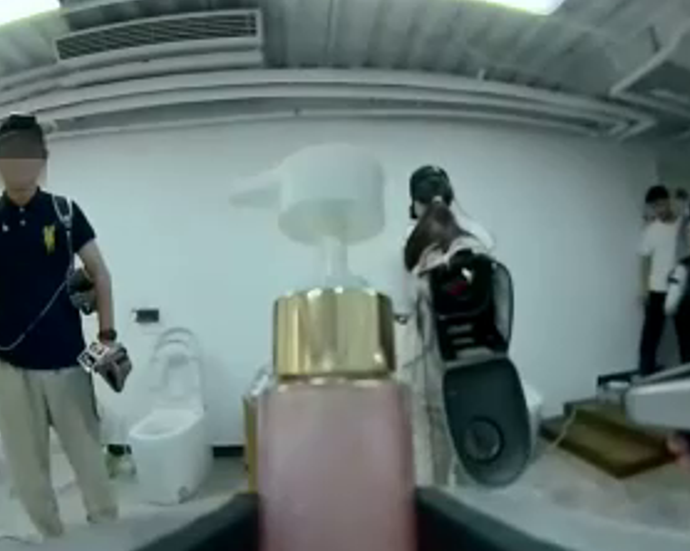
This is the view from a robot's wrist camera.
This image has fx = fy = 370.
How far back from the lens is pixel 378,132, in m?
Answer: It's 2.439 meters away.
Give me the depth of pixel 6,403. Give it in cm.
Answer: Close to 90.5 centimeters.
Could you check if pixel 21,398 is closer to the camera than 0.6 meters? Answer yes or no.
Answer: No
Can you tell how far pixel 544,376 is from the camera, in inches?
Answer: Somewhere near 99.8 inches.
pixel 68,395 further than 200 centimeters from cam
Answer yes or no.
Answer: No
